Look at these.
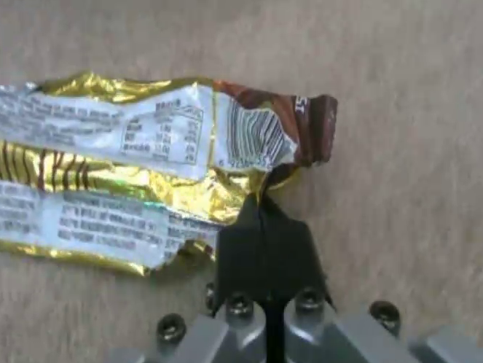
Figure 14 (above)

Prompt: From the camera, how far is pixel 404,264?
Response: ~5.3 inches

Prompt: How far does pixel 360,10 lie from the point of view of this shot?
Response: ~7.4 inches

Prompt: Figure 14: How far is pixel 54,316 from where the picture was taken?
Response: ~5.1 inches

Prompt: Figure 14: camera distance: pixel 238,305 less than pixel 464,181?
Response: yes

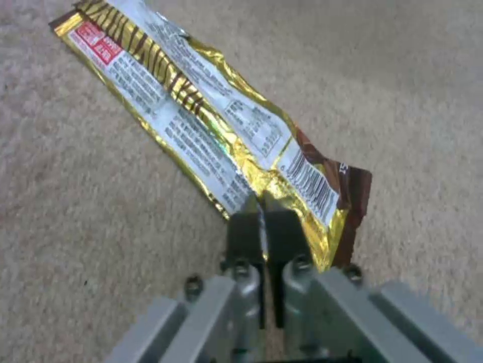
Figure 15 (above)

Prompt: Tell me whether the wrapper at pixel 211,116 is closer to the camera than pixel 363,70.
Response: yes

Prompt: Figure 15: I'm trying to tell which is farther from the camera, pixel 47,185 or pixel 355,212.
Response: pixel 355,212

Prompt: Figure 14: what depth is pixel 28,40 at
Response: ~7.0 inches

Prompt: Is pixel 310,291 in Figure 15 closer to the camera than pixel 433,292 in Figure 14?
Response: yes

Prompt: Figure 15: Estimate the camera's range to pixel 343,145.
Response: ~6.7 inches

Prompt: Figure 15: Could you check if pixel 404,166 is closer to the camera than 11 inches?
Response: yes

